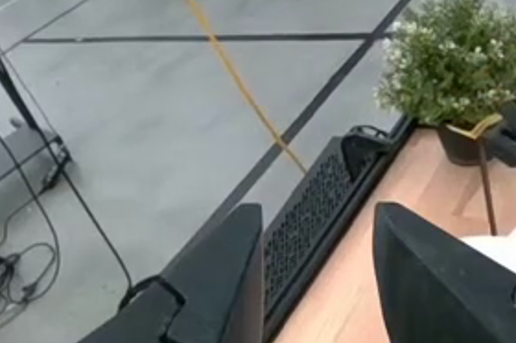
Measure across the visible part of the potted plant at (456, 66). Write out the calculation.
Real span ≈ 16.1 cm
Edge pixels: (416, 119), (503, 7)
Span in the image = sqrt((503 - 416)^2 + (119 - 7)^2) = 142 px
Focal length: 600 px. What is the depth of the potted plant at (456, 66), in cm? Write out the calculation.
Depth = focal length * real span / span in the image = 600 * 16.1 / 142 = 68.0 cm
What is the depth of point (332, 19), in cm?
343.5
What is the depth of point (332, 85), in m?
2.836
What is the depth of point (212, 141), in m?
2.781
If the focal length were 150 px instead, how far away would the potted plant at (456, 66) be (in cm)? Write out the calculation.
Depth = focal length * real span / span in the image = 150 * 16.1 / 142 = 17.0 cm
